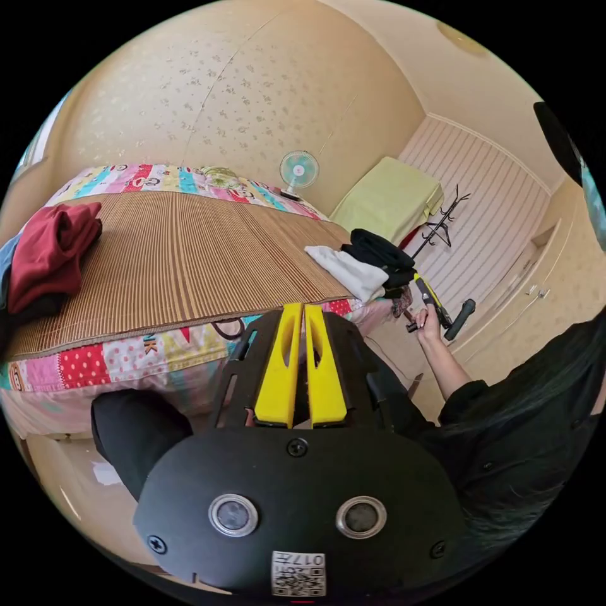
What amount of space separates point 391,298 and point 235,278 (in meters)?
0.80

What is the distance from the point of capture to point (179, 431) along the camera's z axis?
0.25 metres

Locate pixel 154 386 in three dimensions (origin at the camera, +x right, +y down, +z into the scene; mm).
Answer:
(-305, 158, 262)

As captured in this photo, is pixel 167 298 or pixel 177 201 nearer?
pixel 167 298

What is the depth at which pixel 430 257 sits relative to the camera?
199.3 cm

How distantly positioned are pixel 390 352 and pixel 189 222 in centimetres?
204.0

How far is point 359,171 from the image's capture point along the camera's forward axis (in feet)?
6.47

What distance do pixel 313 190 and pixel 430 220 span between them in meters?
1.61

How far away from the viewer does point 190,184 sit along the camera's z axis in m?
0.83

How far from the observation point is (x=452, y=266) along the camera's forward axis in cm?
181.7

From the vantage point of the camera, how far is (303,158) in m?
1.28

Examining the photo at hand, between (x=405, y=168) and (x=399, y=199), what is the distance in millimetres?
505

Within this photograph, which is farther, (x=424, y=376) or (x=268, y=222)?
(x=424, y=376)

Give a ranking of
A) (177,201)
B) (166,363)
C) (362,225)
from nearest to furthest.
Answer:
(166,363), (177,201), (362,225)

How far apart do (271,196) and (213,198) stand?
67.9 cm

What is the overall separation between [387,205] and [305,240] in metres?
1.70

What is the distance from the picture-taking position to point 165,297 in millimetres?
323

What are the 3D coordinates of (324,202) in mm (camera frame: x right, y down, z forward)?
(270, -1438, 2165)

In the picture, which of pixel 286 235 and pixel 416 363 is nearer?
pixel 286 235

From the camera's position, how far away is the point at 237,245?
1.985 ft

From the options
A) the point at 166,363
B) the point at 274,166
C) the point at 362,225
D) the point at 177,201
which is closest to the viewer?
the point at 166,363

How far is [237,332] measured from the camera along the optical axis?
370 millimetres

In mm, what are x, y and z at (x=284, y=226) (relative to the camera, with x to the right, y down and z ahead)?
(-115, -460, 935)
